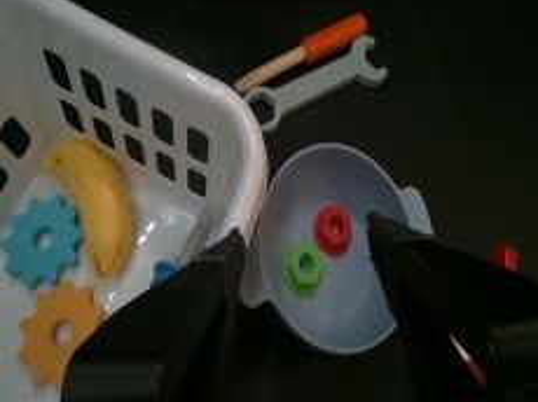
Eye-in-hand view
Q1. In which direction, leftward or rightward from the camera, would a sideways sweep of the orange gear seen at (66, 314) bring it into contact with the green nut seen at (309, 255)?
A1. Rightward

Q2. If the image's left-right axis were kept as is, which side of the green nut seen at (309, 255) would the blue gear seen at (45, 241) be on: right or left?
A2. Left

